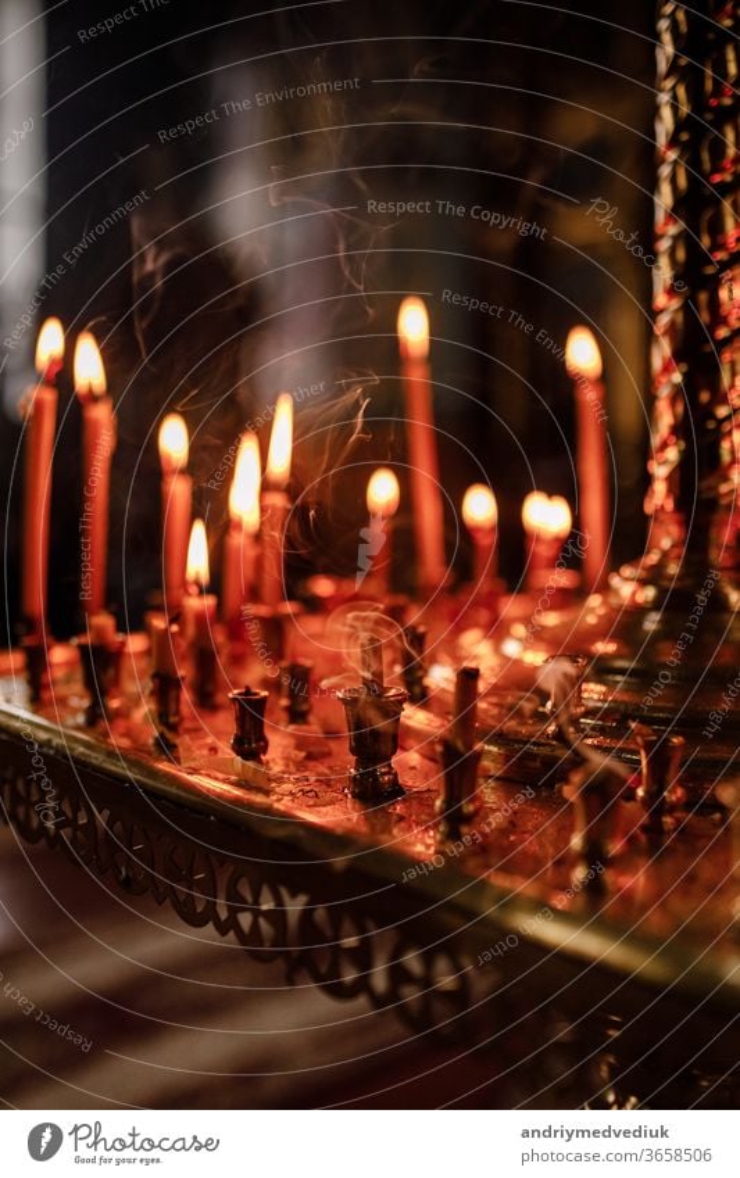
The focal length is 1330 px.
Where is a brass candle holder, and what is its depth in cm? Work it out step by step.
Position in the image: (374, 740)
Opposite edges: (371, 687), (376, 801)
Size in pixels = sqrt((376 - 371)^2 + (801 - 687)^2) = 114 px
True size: about 3.0 cm
Distance = focal length * true size / size in pixels = 1330 * 3.0 / 114 = 35.0 cm
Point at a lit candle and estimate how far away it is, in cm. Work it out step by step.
Position in the image: (39, 475)
Opposite edges: (34, 633), (47, 319)
Size in pixels = sqrt((47 - 34)^2 + (633 - 319)^2) = 314 px
True size: about 10.7 cm
Distance = focal length * true size / size in pixels = 1330 * 10.7 / 314 = 45.3 cm
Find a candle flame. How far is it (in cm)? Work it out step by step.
Position in the image: (246, 484)
Opposite edges: (245, 530), (247, 430)
Size in pixels = sqrt((247 - 245)^2 + (530 - 430)^2) = 100 px
True size: about 3.4 cm
Distance = focal length * true size / size in pixels = 1330 * 3.4 / 100 = 45.2 cm
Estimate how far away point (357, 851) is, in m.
0.323
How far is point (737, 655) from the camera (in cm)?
37.3
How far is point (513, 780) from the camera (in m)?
0.368
